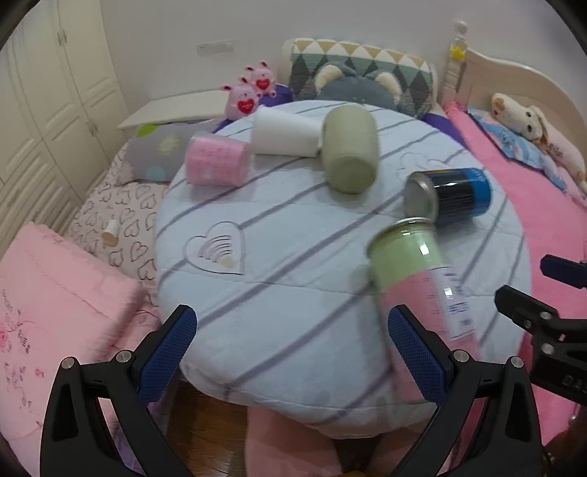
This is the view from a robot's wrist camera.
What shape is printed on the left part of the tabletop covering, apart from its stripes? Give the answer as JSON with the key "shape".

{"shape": "heart"}

How far away from the viewer does the green-and-pink can near (413, 290) sit?

Approx. 14.1 cm

how far the blue-and-black can near (451, 194) from the spot at (220, 228)

Approx. 24.6 cm

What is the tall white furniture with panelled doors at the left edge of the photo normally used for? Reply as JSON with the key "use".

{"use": "storing clothes or other belongings"}

which one closer to camera, the spot at (241, 180) or the pale blue striped cloth near (281, 263)?

The pale blue striped cloth near (281, 263)

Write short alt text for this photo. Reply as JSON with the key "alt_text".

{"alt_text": "Black gripper fingers over a round table with several coloured cups on it, in a bedroom with soft toys and pink bedding"}

